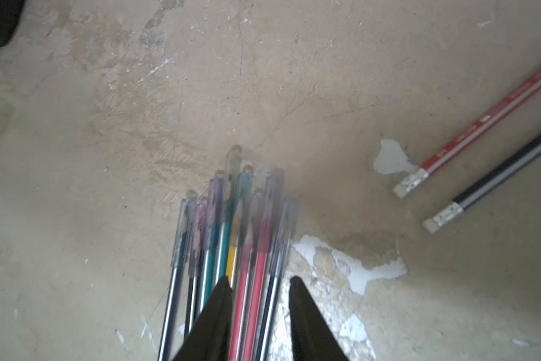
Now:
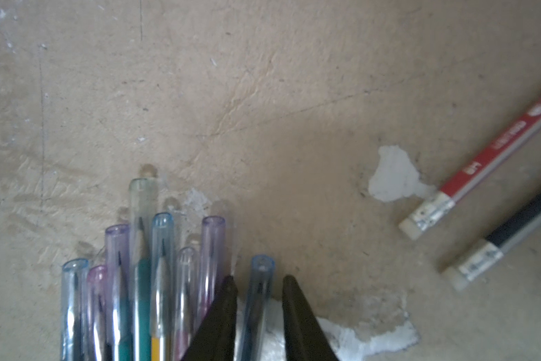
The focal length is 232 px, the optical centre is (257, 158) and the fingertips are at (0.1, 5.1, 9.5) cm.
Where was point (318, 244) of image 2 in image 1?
[338, 199]
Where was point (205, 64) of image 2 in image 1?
[275, 89]
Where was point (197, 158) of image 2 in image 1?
[266, 142]
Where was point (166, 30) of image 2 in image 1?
[255, 70]
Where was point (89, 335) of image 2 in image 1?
[190, 244]
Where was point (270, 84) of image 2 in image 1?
[313, 100]
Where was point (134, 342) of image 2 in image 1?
[219, 250]
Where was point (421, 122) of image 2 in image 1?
[409, 125]
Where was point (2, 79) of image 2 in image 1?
[160, 95]
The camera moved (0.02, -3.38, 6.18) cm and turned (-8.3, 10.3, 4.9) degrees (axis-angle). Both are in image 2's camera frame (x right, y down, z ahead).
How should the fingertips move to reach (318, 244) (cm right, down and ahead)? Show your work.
Same point in image 1: (338, 199)
Lens distortion: small
Corrected for the turn = (338, 199) rotated by (8.3, -10.3, -4.9) degrees = (294, 159)
Parallax in y = 159 - 244 = -85 px
Pixels from centre = 159 - 158 = 1 px
Depth = (focal length * move down - pixels from centre * move ahead) / parallax = (232 * (-3.38) - 1 * 6.18) / (-85) = (-784.16 - 6.18) / (-85) = -790.34 / (-85) = 9.3 cm
Right of the camera: about 2.4 cm
Down from the camera: about 3.2 cm
From the fingertips = (right, down, depth) - fingertips = (2.4, 3.2, 9.3) - (0.1, 5.1, 9.5) = (2.3, -1.9, -0.2) cm
Between the fingers? maybe
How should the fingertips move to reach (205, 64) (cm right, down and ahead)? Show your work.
Same point in image 1: (275, 89)
Lens distortion: small
Corrected for the turn = (275, 89) rotated by (8.3, -10.3, -4.9) degrees = (225, 50)
Parallax in x = 225 - 205 = 20 px
Pixels from centre = 225 - 257 = -32 px
Depth = (focal length * move right - pixels from centre * move ahead) / parallax = (232 * 0.02 - (-32) * 6.18) / 20 = (4.64 - (-197.76)) / 20 = 202.4 / 20 = 10.1 cm
Right of the camera: about -2.3 cm
Down from the camera: about -3.8 cm
From the fingertips = (right, down, depth) - fingertips = (-2.3, -3.8, 10.1) - (0.1, 5.1, 9.5) = (-2.4, -8.9, 0.6) cm
Between the fingers? no
